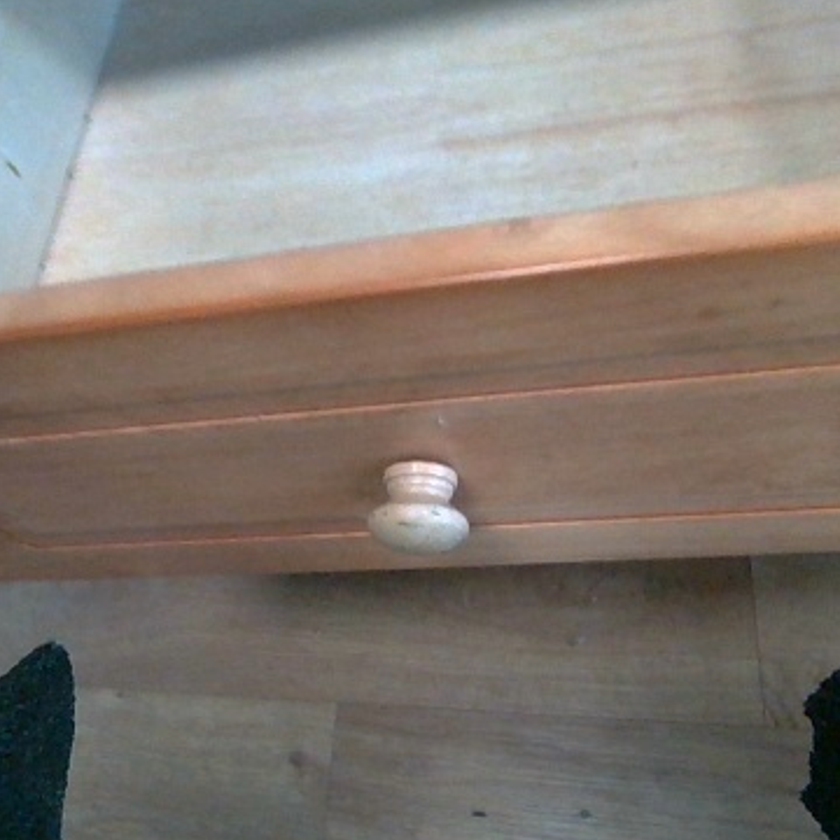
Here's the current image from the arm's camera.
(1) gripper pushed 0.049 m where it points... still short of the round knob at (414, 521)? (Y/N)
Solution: Y
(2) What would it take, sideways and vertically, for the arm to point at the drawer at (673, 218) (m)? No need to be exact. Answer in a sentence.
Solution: Relative to where the gripper currently aims, the drawer at (673, 218) lies 0.05 m to the right and 0.03 m up.
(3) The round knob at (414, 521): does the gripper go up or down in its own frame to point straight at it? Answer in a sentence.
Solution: In the tool frame, pointing straight at the round knob at (414, 521) requires the gripper to move down.
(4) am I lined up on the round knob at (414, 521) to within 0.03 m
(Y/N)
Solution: N
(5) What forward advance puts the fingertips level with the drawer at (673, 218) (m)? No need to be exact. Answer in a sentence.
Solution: In the pointing direction, the distance still to close between the jaws and the drawer at (673, 218) is 0.08 m.
